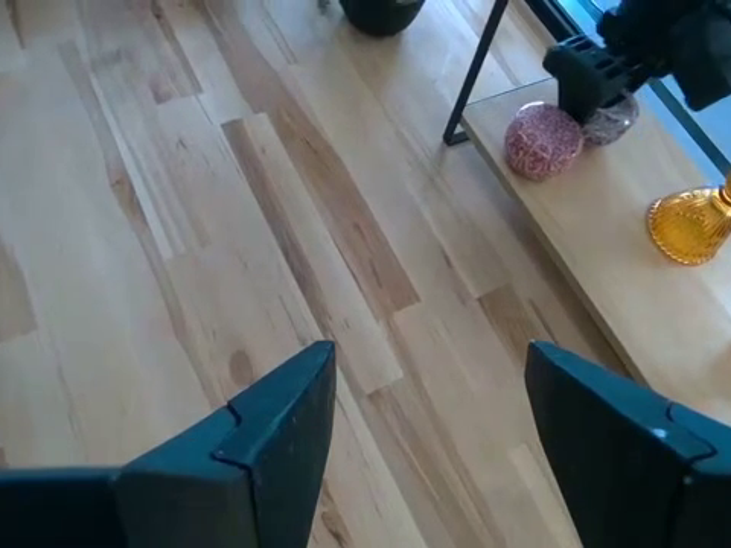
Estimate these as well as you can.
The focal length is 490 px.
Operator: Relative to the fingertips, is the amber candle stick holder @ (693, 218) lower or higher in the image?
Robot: Higher
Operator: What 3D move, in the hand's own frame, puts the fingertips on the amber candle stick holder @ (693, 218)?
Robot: Right: 25.0 cm, down: 4.7 cm, forward: 31.9 cm
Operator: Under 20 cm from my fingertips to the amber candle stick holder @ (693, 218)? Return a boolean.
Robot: False
